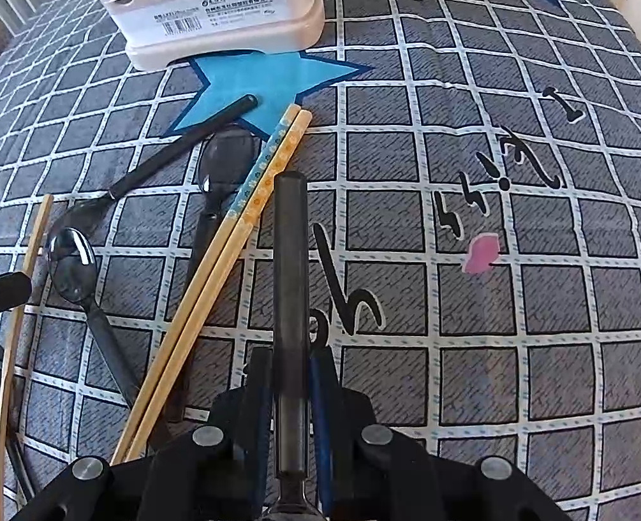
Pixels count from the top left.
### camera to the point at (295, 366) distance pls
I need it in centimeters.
The point at (295, 366) sits about 11.6 cm away.

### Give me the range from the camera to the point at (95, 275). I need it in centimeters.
18.9 cm.

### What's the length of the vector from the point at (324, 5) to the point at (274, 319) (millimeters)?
About 242 mm, straight-line.

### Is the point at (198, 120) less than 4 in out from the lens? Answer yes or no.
No

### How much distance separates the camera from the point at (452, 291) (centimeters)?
About 17.0 cm.

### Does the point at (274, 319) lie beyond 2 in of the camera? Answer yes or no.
Yes

